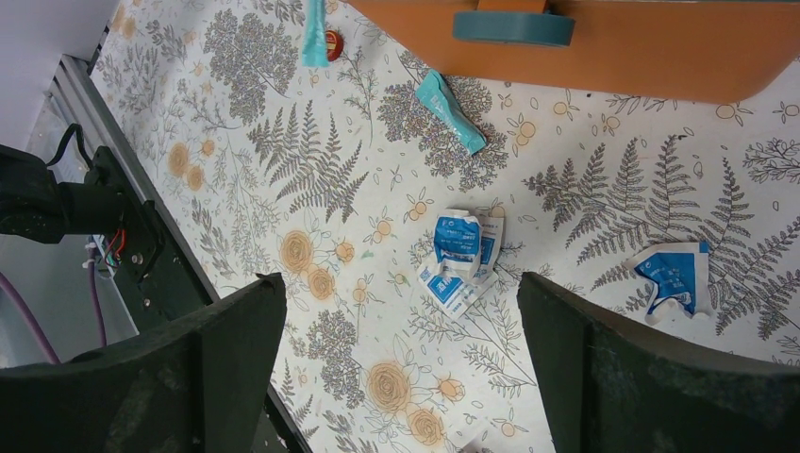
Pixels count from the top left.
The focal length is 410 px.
Would the small blue-and-white packet at (674, 263) need a longer hook than the small red chip at (334, 41) to pull it in to the camera?

no

To push the small red chip at (334, 41) toward the small blue-and-white packet at (674, 263), should I put my hand on the left or right side of the small red chip at (334, 41), as seen from the camera?

left

Seen from in front of a backlit sign showing this photo, does the small blue-and-white packet at (674, 263) appear to the right or left of the small red chip at (334, 41)?

right

